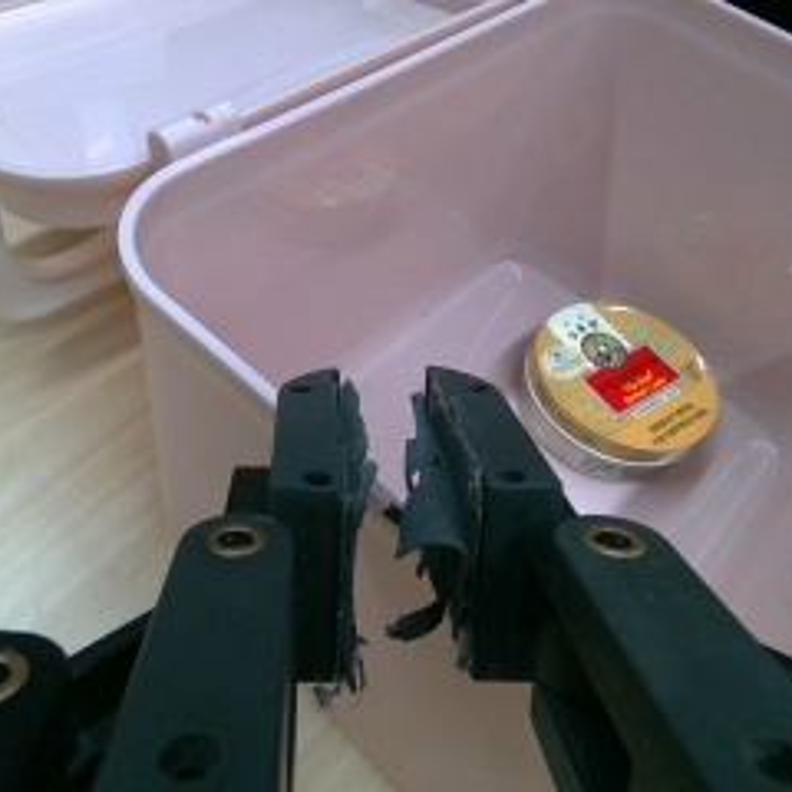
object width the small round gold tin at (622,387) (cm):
7
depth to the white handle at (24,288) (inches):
10
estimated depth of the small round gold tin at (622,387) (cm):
26
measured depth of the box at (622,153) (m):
0.27
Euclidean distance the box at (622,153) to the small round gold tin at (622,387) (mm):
89
